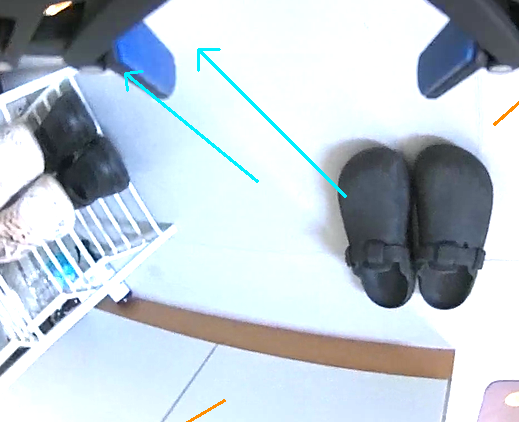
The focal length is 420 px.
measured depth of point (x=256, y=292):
87.2cm
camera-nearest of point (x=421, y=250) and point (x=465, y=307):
point (x=421, y=250)
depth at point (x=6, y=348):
69.6cm
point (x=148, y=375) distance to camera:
81.6cm
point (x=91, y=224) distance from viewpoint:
98.2cm
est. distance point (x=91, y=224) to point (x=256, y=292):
45.4cm
